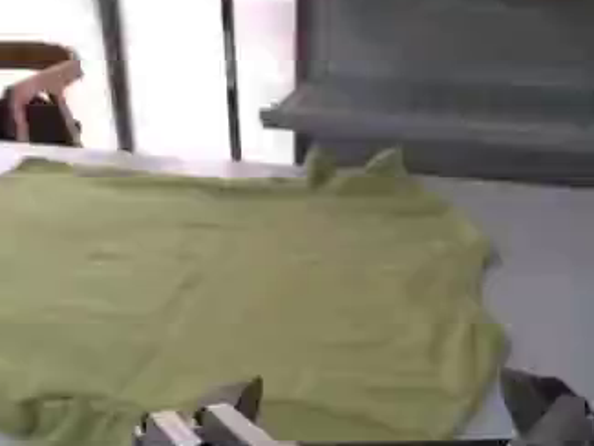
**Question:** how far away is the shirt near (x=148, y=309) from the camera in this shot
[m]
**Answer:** The shirt near (x=148, y=309) lies at roughly 0.414 m from the camera.

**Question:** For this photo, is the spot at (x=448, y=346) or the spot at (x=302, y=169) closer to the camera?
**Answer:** Of the spot at (x=448, y=346) and the spot at (x=302, y=169), nearest the camera position is the spot at (x=448, y=346).

